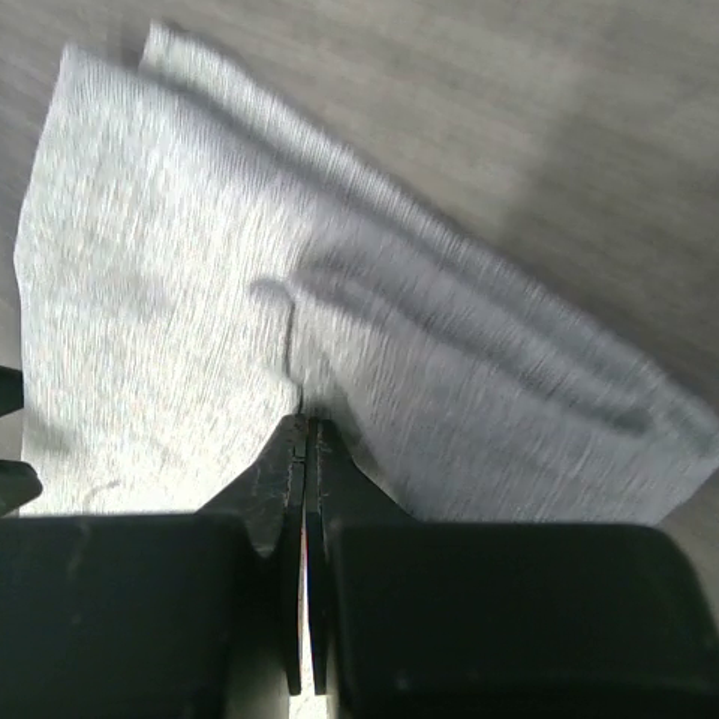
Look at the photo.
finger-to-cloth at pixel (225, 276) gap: 44 millimeters
